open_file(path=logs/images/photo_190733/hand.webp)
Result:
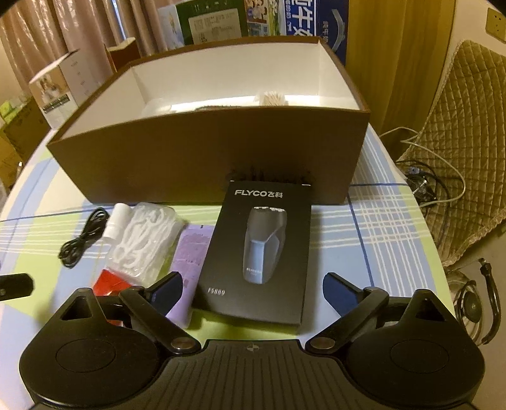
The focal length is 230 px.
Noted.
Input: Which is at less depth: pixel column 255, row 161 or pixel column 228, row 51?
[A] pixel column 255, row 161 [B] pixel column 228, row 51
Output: A
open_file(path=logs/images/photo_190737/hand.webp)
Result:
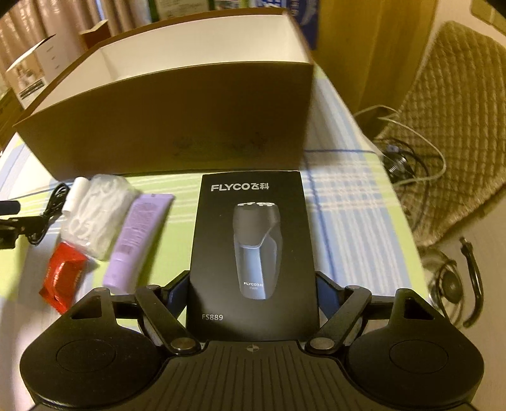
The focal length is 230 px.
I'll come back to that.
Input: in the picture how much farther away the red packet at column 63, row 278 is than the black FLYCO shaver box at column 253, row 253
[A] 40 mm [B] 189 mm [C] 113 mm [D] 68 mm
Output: A
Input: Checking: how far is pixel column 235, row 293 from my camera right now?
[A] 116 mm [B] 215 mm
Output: A
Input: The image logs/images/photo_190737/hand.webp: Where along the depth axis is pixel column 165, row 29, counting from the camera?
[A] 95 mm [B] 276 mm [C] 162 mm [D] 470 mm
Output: B
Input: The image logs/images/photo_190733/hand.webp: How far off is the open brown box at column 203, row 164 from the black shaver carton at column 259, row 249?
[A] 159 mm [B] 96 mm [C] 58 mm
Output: B
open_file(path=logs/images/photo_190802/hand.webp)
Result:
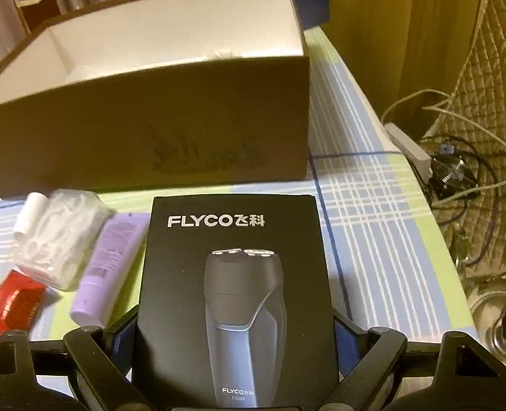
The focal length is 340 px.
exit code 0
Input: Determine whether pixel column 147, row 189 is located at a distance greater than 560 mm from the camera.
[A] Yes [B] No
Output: B
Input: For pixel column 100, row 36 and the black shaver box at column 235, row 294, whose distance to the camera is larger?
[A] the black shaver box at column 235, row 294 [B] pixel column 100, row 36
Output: B
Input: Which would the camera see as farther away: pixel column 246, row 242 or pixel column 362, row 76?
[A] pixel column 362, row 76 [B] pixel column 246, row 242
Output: A
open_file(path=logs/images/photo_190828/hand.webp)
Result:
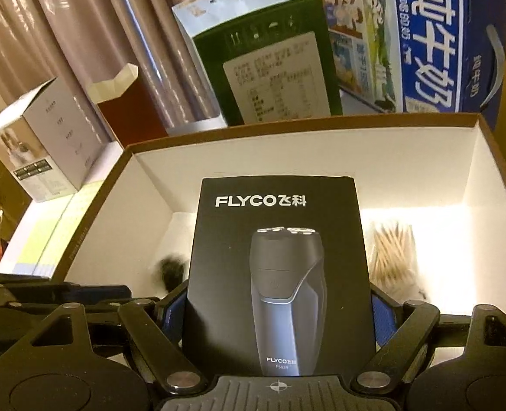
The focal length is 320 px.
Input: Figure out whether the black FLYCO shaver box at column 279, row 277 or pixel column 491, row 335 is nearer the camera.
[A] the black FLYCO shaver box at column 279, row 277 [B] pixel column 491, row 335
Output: B
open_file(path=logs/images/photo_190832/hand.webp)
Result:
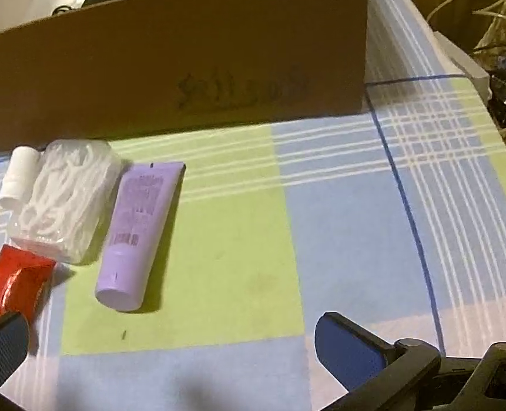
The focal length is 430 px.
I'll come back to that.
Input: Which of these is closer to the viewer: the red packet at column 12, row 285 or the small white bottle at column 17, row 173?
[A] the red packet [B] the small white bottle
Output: A
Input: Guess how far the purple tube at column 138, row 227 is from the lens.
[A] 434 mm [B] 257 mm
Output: B
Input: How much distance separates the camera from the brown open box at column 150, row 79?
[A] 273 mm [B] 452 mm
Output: A
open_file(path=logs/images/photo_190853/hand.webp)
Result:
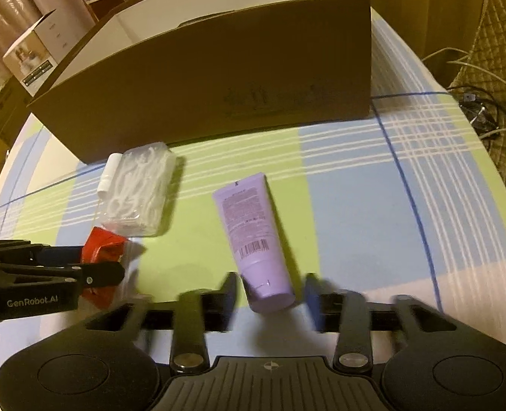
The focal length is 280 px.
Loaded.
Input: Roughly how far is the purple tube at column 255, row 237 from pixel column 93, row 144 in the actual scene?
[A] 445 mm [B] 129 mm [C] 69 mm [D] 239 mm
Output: D
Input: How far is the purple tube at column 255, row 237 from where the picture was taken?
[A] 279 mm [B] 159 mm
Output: B
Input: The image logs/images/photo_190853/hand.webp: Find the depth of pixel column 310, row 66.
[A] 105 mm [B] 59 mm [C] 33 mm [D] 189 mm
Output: D
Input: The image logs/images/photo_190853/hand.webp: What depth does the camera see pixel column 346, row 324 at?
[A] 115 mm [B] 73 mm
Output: B
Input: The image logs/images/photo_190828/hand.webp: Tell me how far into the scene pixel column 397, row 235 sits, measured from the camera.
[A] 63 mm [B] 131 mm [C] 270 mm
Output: C
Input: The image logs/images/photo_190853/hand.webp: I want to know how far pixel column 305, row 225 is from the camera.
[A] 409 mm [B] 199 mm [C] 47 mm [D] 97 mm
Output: B
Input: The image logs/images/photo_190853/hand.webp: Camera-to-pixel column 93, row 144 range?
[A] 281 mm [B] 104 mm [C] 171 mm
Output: A
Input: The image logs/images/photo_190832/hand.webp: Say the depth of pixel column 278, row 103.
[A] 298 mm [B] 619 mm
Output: A
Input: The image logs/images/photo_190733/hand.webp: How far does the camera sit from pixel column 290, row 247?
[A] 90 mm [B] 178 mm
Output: B
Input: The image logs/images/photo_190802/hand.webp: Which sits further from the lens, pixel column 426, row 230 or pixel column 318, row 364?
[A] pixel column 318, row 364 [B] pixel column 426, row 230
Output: B
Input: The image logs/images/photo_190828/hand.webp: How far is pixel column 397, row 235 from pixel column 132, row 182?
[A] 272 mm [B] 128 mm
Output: A
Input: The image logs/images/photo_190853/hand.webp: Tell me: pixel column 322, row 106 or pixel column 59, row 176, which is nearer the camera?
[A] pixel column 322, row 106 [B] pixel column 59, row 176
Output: A
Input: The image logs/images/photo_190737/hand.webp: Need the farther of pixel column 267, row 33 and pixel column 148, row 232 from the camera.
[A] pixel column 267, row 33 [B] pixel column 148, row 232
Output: A
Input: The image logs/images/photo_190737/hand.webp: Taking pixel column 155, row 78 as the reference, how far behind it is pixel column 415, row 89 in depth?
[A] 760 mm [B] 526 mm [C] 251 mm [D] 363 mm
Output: D
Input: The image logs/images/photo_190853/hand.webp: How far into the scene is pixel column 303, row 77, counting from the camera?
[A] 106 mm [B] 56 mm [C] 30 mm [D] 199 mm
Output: D
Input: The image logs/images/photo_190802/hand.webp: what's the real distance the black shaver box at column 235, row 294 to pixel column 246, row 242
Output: 22 mm.
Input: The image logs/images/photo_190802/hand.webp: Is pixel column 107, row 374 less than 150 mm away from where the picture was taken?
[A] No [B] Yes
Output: B
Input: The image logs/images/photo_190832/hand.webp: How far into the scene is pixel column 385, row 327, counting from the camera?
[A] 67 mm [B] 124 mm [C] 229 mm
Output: C
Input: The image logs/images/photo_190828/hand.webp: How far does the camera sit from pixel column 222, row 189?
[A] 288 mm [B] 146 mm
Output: B
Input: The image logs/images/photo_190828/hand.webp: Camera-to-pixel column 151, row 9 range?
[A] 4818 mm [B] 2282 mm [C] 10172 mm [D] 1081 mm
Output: D
